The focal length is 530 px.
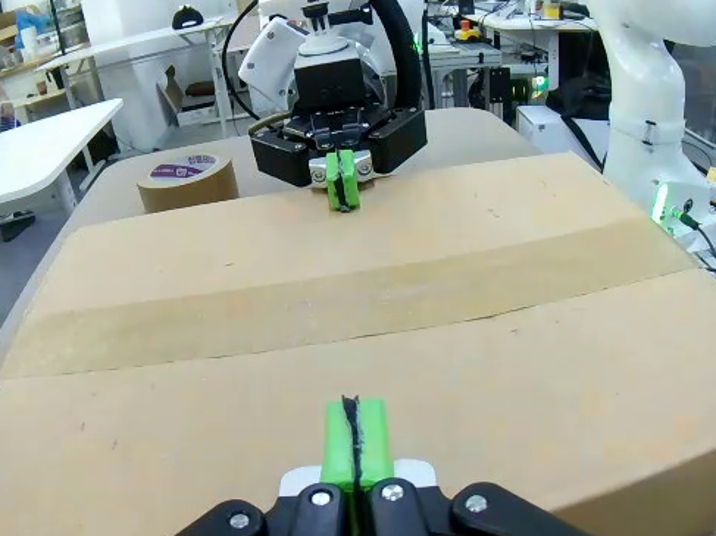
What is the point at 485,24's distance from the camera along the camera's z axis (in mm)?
2051

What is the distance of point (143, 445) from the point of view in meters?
0.169

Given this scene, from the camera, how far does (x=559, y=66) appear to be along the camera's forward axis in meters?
2.121

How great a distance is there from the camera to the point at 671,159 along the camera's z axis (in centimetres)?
64.7

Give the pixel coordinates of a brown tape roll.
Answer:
[185,182]

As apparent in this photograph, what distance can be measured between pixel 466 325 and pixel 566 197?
0.440 feet

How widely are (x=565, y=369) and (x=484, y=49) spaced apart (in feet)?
6.990

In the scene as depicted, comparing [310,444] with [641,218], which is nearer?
[310,444]

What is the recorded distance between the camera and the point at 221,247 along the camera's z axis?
11.22 inches

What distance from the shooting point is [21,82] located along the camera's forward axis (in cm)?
328.4

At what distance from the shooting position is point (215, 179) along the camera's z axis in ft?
1.746

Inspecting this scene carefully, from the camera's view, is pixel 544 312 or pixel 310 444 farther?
pixel 544 312

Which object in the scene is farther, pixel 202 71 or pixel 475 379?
pixel 202 71

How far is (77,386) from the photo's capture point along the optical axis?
19.6cm

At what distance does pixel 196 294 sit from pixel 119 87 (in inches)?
142.23

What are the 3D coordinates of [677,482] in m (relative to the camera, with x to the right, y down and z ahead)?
(0.112, 0.073, 0.151)

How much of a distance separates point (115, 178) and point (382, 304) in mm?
595

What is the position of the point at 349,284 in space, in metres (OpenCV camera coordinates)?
(-0.004, 0.007, 0.244)
